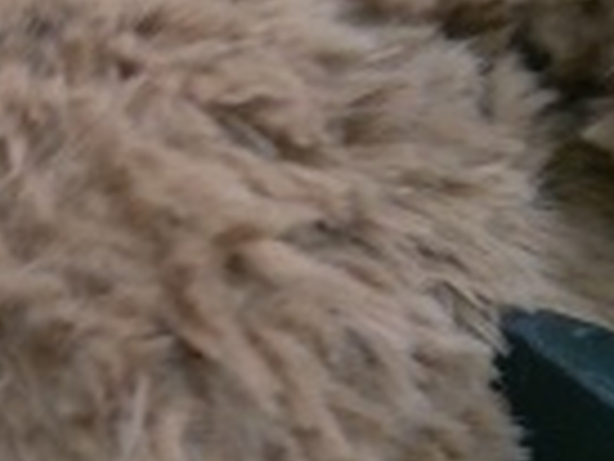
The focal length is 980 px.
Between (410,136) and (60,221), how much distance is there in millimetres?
35

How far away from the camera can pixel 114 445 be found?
7.9 cm

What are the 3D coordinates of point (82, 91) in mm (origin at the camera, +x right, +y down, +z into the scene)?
(-21, -13, 91)

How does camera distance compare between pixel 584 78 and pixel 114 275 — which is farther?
pixel 584 78

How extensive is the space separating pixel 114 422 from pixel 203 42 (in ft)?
0.126

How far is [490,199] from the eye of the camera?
0.101 meters

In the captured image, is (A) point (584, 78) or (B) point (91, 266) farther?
(A) point (584, 78)

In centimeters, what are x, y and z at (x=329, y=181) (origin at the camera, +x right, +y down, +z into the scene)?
(0.2, -0.4, 9.4)

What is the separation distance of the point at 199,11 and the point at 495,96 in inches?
1.20

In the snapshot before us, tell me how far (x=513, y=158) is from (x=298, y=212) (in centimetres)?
2.5

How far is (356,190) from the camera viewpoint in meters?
0.095

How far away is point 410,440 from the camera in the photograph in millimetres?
87

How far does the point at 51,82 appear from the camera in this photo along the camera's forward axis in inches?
3.58

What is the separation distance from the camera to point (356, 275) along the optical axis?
3.61 inches

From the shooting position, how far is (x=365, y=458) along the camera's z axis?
84mm

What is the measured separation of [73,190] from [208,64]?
0.018 meters

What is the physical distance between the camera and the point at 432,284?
95mm

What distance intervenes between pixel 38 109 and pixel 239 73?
0.76 inches

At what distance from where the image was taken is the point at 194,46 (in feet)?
0.314

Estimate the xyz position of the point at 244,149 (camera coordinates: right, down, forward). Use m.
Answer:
(-0.006, -0.007, 0.093)
